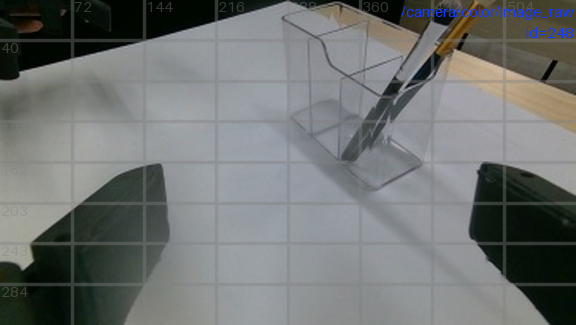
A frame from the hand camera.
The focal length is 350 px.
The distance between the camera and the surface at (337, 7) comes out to 30.0 centimetres.
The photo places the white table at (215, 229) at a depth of 25.0 centimetres.
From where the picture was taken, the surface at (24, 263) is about 23.7 centimetres away.
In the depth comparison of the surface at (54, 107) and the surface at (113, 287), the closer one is the surface at (113, 287).
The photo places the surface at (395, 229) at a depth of 23.8 centimetres.
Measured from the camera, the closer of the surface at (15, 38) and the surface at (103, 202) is the surface at (103, 202).
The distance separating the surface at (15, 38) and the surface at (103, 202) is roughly 28.0 centimetres.
